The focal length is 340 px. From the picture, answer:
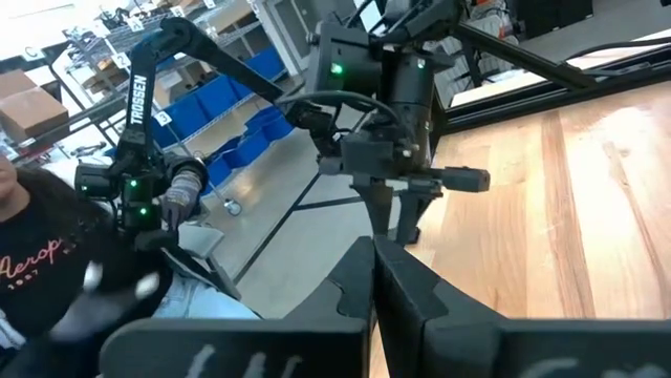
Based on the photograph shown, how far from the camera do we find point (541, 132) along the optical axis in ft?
1.52

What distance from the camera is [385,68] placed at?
13.31 inches

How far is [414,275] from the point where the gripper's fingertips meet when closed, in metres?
0.03

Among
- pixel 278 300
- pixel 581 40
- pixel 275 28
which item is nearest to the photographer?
pixel 278 300

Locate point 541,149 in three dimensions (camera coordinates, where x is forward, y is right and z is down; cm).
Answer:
(43.4, 26.2, -5.4)

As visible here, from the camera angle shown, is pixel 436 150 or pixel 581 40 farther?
pixel 581 40

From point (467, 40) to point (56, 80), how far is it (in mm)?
2828

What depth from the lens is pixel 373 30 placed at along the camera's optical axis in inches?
12.72

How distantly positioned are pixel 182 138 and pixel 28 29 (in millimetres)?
1165

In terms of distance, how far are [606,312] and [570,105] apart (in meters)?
0.34

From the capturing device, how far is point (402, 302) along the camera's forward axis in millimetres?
70

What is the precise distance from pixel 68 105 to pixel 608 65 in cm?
290.8

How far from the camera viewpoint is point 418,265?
8.2cm

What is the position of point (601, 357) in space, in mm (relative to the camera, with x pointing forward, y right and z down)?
(35, 28, 17)

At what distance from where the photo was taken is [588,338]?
34mm

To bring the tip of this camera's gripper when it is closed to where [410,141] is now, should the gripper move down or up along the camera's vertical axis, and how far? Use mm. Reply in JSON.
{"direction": "up", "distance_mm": 66}

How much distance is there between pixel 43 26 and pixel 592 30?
400.5cm

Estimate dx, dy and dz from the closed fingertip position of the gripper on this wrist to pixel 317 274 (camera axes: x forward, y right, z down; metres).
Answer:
(1.755, -0.120, 0.436)

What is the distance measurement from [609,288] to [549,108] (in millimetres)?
328

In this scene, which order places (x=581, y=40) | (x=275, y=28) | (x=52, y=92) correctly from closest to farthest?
(x=52, y=92) < (x=581, y=40) < (x=275, y=28)

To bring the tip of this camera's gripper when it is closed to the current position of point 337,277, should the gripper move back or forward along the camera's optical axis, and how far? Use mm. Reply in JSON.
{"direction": "back", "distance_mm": 35}

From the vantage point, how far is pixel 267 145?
3385 mm

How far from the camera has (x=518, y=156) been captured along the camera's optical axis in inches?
17.53

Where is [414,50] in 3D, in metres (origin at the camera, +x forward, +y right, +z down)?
(0.333, 0.076, -0.138)

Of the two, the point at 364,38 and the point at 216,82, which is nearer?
the point at 364,38

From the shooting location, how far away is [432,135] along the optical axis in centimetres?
58.5
